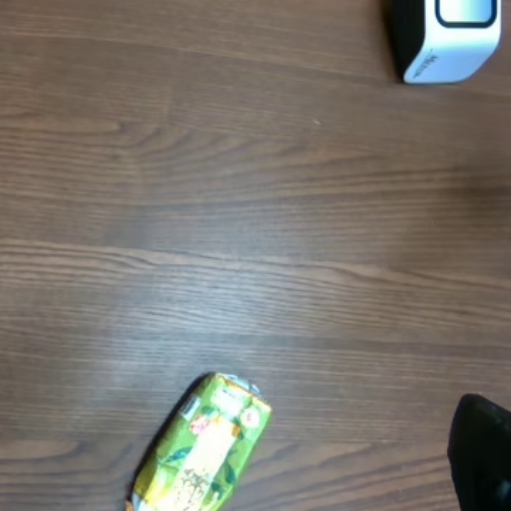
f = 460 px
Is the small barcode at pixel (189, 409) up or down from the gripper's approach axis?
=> down
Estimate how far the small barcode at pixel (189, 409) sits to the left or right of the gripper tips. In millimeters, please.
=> 7 to the left
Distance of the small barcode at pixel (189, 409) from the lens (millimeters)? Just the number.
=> 360
